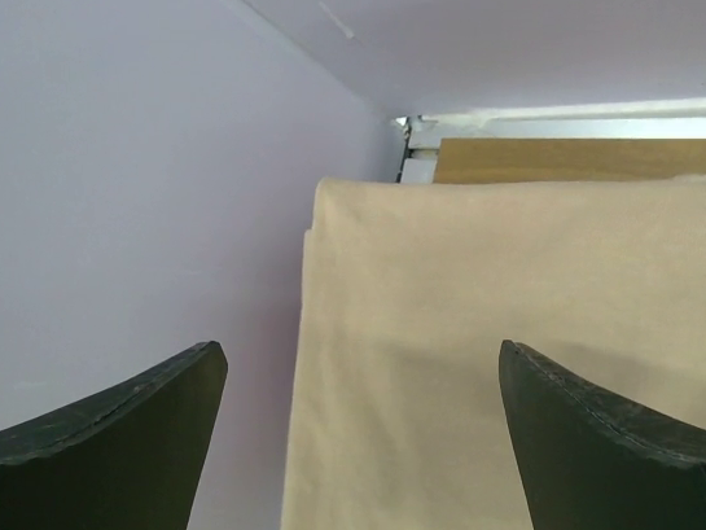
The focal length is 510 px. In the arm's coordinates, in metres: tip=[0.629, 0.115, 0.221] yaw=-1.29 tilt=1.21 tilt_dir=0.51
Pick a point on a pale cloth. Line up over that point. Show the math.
Pale cloth: pixel (652, 288)
Where the gripper would land: (477, 377)
Error right in the image ≈ 0.074 m
Error up in the image ≈ 0.029 m
Image right, in the arm's axes = (cos(yaw), sin(yaw)) = (cos(-1.29), sin(-1.29)) = (0.277, -0.961)
Image up, in the arm's axes = (-sin(yaw), cos(yaw)) = (0.961, 0.277)
Move = error right × image right + error up × image up = 0.074 × (0.277, -0.961) + 0.029 × (0.961, 0.277) = (0.048, -0.063) m
Goal = tip + move = (0.629, 0.115) + (0.048, -0.063) = (0.677, 0.052) m
Distance to move = √(0.048² + (-0.063)²) = 0.079 m
Lined up to begin with (within 0.02 m)? 0.079 ≥ 0.02, so no
